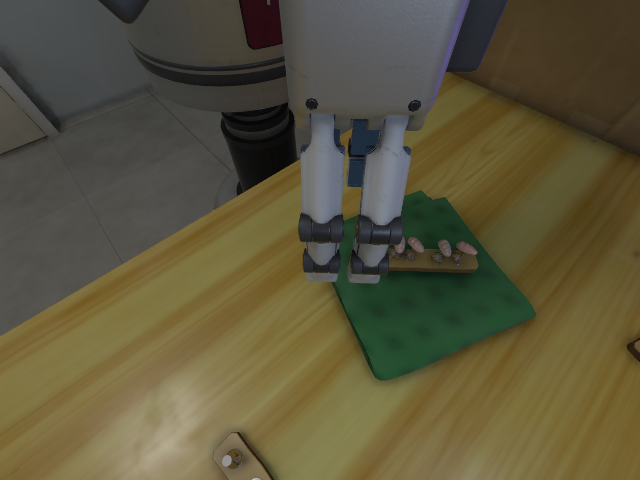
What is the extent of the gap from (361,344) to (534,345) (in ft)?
0.493

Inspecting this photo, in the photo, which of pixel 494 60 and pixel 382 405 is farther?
pixel 494 60

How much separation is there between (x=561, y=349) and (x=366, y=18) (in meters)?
0.301

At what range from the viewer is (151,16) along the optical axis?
349 millimetres

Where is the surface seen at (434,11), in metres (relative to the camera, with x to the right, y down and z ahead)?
(0.030, -0.060, 0.076)

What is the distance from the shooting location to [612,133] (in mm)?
387

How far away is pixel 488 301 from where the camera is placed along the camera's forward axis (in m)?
0.258

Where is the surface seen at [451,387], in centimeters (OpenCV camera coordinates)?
(10.6, 11.9, 23.2)

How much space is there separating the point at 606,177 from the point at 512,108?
0.530ft

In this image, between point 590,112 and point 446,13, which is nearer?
point 446,13

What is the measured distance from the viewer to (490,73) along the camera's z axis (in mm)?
456

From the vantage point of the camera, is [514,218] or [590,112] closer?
[514,218]

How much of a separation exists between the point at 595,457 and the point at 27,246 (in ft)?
5.670

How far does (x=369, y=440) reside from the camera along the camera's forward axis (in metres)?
0.213

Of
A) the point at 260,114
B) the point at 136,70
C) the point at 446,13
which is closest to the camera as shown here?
the point at 446,13

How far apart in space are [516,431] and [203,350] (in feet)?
0.836

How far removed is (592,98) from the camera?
383mm

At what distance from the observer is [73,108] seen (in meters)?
1.674

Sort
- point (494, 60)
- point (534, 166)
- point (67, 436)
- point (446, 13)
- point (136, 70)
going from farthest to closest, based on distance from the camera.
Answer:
point (136, 70)
point (494, 60)
point (534, 166)
point (67, 436)
point (446, 13)

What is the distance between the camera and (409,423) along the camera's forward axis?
0.718 feet

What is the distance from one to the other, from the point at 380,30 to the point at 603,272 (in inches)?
13.75

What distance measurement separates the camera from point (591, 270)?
0.289 m

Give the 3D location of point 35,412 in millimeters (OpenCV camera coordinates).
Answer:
(-222, 135, 225)
